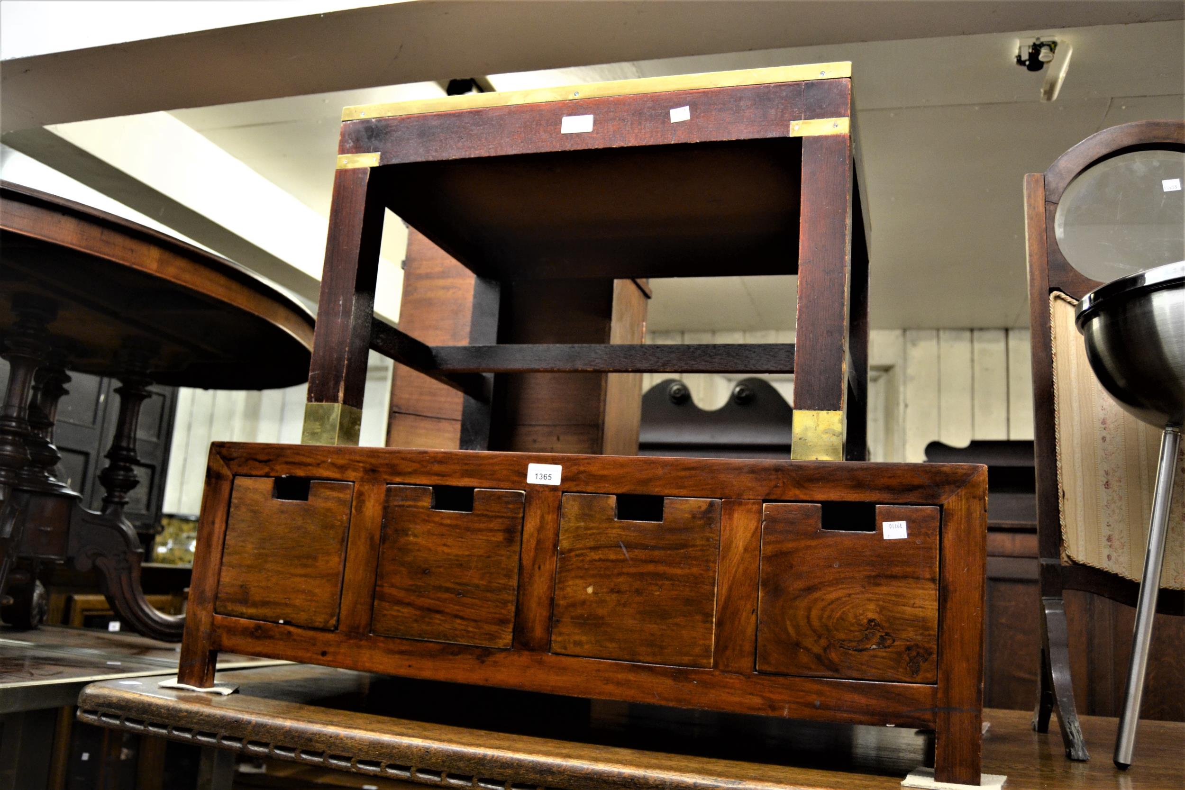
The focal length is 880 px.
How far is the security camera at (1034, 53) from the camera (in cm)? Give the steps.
Opposite edges: (1015, 55), (1054, 55)
Actual size ≈ 14.7 cm
Size in pixels = 1054 - 1015 = 39 px
Distance from the camera = focal length · actual size / size in pixels = 880 · 14.7 / 39 = 331.7 cm
